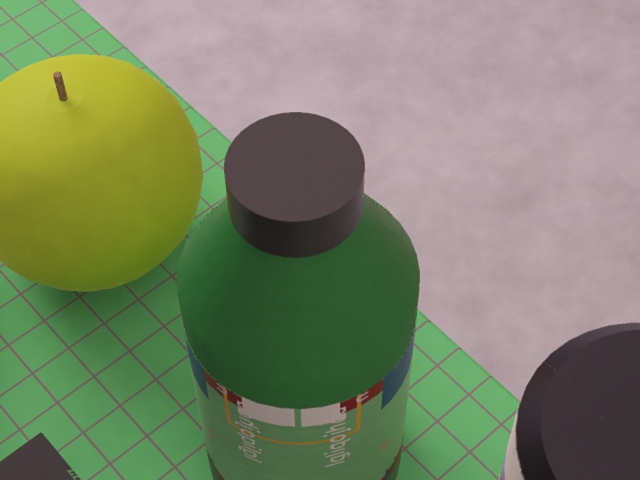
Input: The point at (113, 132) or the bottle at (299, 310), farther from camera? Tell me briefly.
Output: The point at (113, 132) is farther.
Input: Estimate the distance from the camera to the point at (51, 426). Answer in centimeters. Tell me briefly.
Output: Maybe 36.9 centimetres.
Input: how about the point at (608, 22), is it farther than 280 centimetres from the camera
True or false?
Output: false
